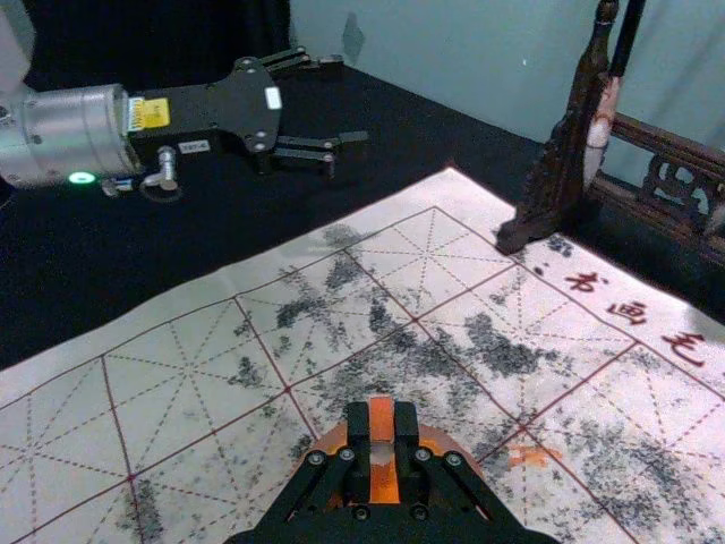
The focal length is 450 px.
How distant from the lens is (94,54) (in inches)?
28.42

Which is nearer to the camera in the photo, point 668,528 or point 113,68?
point 668,528

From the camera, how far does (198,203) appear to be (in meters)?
0.45

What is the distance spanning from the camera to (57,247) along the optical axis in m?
0.41

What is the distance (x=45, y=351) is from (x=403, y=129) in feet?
1.37

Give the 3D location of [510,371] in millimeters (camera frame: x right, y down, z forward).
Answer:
(92, 61, 273)

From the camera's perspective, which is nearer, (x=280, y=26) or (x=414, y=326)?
(x=414, y=326)

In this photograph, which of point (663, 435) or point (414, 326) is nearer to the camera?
point (663, 435)

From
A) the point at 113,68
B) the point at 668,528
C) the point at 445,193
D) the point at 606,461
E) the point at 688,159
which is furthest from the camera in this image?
the point at 113,68

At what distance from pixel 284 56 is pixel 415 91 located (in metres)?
0.34

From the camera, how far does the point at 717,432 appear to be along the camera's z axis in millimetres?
230

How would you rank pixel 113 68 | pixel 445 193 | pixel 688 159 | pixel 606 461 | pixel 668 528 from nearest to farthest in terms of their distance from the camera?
pixel 668 528 → pixel 606 461 → pixel 688 159 → pixel 445 193 → pixel 113 68

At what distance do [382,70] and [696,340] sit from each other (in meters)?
0.54

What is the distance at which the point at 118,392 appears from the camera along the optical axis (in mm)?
287

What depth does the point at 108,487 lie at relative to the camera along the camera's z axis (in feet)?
0.80

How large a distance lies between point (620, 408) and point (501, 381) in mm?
64

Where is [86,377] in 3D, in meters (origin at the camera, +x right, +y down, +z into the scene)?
(-0.184, 0.071, 0.298)

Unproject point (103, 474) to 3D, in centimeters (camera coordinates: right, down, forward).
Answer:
(-14.4, 11.4, 24.9)

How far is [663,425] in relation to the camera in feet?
0.77

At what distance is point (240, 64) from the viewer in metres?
0.30

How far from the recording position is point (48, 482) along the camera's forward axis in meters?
0.25

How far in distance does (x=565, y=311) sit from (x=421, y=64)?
41.3 centimetres

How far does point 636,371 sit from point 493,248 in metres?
0.14
